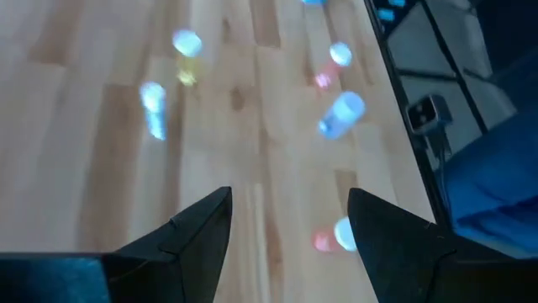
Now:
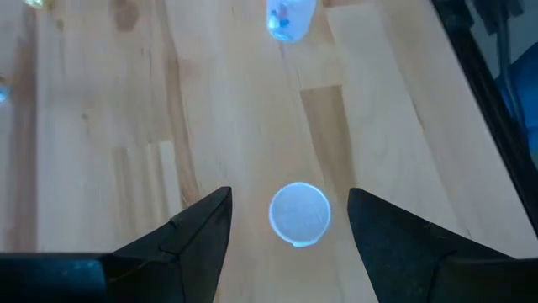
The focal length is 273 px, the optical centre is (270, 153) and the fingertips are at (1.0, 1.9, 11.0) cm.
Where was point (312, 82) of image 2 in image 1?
[341, 166]
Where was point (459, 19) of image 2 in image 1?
[420, 144]
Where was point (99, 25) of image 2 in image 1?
[221, 104]
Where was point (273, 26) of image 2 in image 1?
[323, 128]
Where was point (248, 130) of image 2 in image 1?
[304, 189]
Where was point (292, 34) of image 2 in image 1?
[332, 135]
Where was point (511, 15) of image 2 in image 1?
[446, 150]
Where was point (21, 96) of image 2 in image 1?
[171, 140]
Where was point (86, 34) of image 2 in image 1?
[213, 107]
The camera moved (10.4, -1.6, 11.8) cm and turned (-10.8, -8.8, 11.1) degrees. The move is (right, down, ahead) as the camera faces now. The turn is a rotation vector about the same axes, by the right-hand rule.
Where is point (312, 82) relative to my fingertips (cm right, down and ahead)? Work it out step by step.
In image 1: (341, 166)
Lens distortion: small
Without the rotation = (341, 166) rotated by (10.8, 8.8, -11.1) degrees = (385, 95)
Disparity in x = 385 − 312 = 73 px
Pixels from centre = 385 − 270 = 115 px
Depth = (focal length × move right − pixels from centre × move ahead) ÷ disparity = (273 × 10.4 − 115 × 11.8) ÷ 73 = (2839.2 − 1357) ÷ 73 = 1482.2 ÷ 73 = 20.3 cm
Right of the camera = (x − centre x) × depth ÷ focal length = (312 − 270) × 20.3 ÷ 273 = 3.1 cm
Down from the camera = (y − centre y) × depth ÷ focal length = (82 − 153) × 20.3 ÷ 273 = -5.3 cm
Offset = (right, down, depth) − fingertips = (3.1, -5.3, 20.3) − (1.0, 1.9, 11.0) = (2.1, -7.2, 9.3) cm
Between the fingers? no
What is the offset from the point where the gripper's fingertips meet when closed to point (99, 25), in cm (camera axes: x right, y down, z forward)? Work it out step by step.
In image 1: (221, 104)
Lens distortion: small
Without the rotation = (221, 104) rotated by (10.8, 8.8, -11.1) degrees = (248, 57)
Disparity in x = 248 − 99 = 149 px
Pixels from centre = 248 − 270 = -22 px
Depth = (focal length × move right − pixels from centre × move ahead) ÷ disparity = (273 × 10.4 − (-22) × 11.8) ÷ 149 = (2839.2 − (-259.6)) ÷ 149 = 3098.8 ÷ 149 = 20.8 cm
Right of the camera ≈ -13.2 cm
Down from the camera ≈ -9.9 cm
Offset = (right, down, depth) − fingertips = (-13.2, -9.9, 20.8) − (1.0, 1.9, 11.0) = (-14.2, -11.8, 9.8) cm
Between the fingers? no
